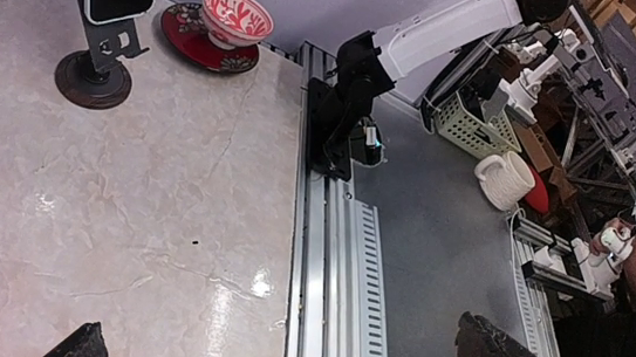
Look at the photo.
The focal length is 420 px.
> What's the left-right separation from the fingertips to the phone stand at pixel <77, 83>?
left 225 mm
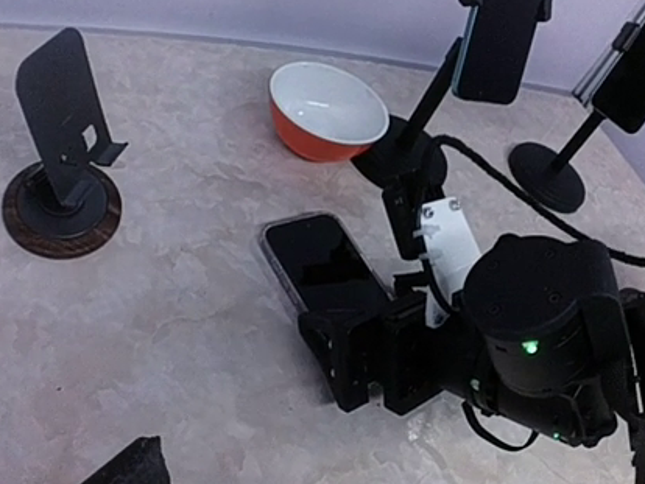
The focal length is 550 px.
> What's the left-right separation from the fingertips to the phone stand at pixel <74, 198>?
left 207 mm
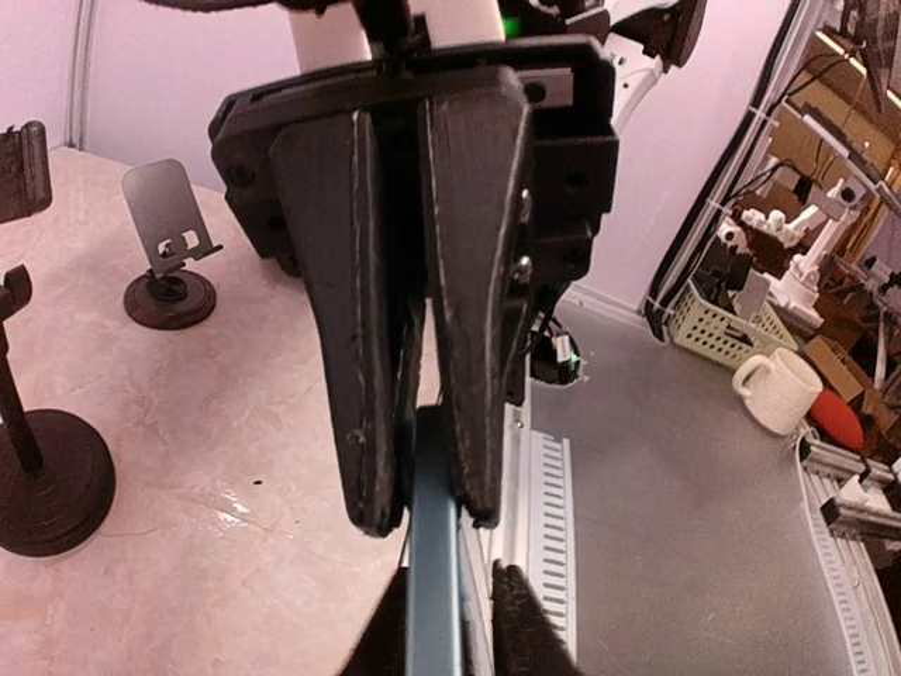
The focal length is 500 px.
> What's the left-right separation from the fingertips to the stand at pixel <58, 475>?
left 251 mm
